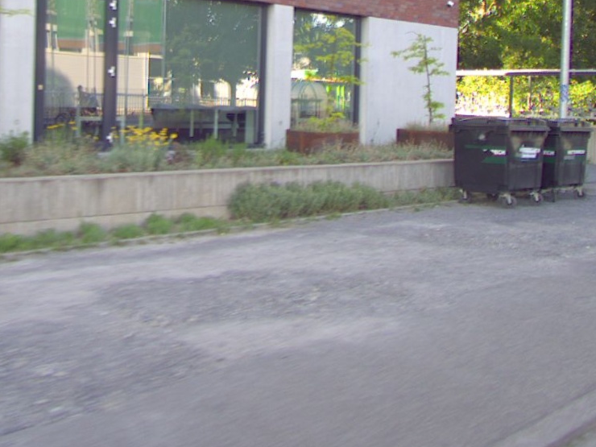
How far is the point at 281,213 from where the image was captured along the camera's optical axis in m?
10.3

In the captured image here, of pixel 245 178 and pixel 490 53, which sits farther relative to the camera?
pixel 490 53

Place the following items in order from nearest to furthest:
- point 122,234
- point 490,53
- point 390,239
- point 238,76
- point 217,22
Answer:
point 122,234 → point 390,239 → point 238,76 → point 217,22 → point 490,53

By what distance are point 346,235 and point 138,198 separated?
2366 millimetres

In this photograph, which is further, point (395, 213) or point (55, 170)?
point (395, 213)

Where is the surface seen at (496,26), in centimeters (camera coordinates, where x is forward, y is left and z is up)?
(5093, -1215, 1177)

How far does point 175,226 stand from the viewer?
9071mm

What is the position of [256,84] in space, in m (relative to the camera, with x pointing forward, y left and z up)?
(14.63, 0.75, 2.45)

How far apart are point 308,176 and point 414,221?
161 centimetres

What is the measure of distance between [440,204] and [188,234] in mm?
4789

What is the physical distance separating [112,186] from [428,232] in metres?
3.65

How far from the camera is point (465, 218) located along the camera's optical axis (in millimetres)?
10875

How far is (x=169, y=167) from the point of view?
977cm

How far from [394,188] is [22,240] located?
6.39m

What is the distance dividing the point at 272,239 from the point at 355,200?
2.92 m

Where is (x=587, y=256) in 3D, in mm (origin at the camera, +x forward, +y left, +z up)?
(8601, -2812, -279)

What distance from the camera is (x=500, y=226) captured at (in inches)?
406

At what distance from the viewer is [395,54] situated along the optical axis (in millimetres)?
17074

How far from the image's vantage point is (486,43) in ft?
160

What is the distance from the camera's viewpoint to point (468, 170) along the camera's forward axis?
12.8m

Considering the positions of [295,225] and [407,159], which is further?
[407,159]

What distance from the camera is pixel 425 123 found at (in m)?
15.2

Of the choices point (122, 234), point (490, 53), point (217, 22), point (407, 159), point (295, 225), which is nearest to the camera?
point (122, 234)
